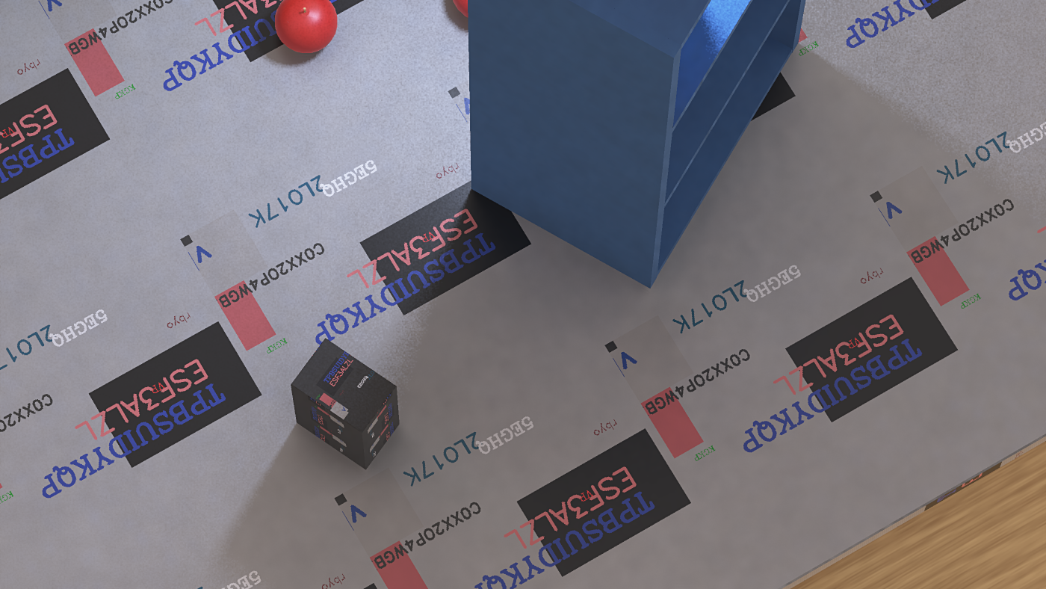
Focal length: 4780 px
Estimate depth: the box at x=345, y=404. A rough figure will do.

The box at x=345, y=404 sits about 4.9 m away.

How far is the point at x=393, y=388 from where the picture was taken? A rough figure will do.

The camera is 4.9 m from the point at x=393, y=388.

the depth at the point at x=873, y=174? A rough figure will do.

About 5.2 m from the camera.

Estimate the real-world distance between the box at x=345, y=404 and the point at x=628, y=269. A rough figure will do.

roughly 0.4 m

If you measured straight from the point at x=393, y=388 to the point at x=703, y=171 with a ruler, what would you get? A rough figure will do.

That's roughly 0.5 m.

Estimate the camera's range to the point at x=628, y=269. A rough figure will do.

Roughly 5.1 m from the viewpoint.

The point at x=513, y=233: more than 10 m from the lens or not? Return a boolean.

False

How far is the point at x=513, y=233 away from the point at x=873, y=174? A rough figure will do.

~0.4 m

